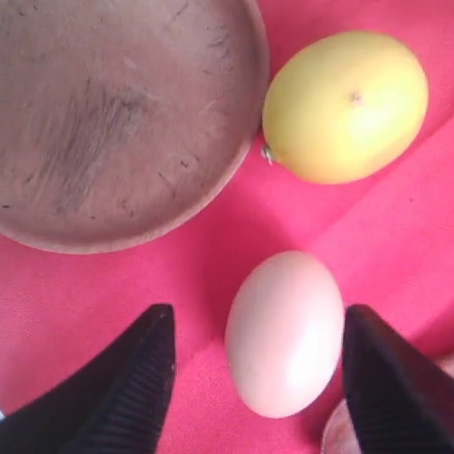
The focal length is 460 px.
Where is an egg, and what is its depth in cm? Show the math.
Location: (284, 331)
Edges: (284, 252), (284, 417)
Span in pixels = 417 - 252 = 165 px
True span ≈ 5.6 cm
Distance from the camera = focal length · true span / span in pixels = 460 · 5.6 / 165 = 15.6 cm
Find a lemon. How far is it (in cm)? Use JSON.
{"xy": [344, 103], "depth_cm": 15.3}
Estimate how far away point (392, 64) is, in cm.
15.7
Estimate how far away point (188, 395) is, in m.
0.190
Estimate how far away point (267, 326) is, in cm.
15.6
